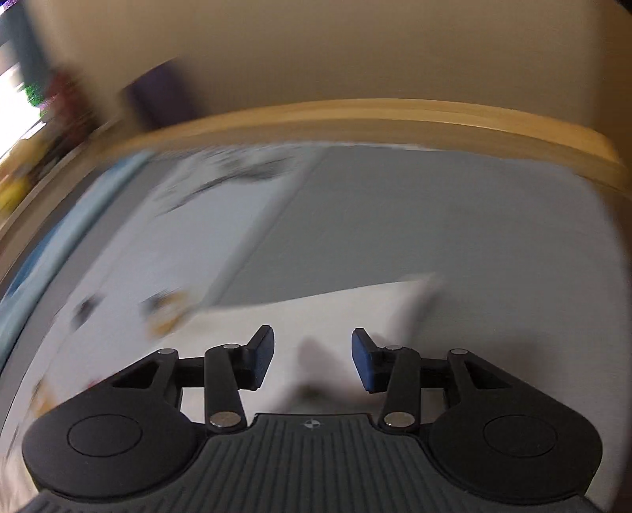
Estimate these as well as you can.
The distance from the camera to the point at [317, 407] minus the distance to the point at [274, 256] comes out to -105mm.
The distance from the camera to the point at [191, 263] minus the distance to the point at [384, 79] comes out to -331mm.
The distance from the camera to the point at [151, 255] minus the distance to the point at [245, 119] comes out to -103mm.
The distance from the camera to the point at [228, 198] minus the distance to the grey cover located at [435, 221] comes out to 131mm.
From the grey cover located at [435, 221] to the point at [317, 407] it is 182mm.
